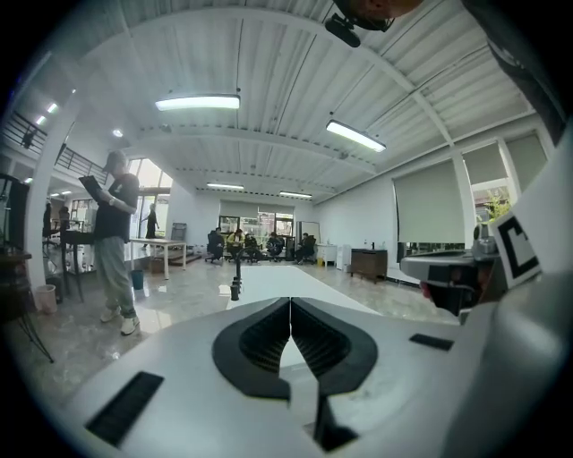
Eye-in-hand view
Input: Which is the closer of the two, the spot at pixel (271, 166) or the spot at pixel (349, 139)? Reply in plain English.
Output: For the spot at pixel (271, 166) versus the spot at pixel (349, 139), closer to the camera is the spot at pixel (349, 139).
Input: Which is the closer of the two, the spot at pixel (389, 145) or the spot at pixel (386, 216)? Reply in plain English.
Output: For the spot at pixel (389, 145) versus the spot at pixel (386, 216), closer to the camera is the spot at pixel (389, 145).
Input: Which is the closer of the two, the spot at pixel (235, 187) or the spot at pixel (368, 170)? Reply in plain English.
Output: For the spot at pixel (235, 187) versus the spot at pixel (368, 170), closer to the camera is the spot at pixel (368, 170).
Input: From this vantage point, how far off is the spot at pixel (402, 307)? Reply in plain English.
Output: The camera is separated from the spot at pixel (402, 307) by 5.3 ft.
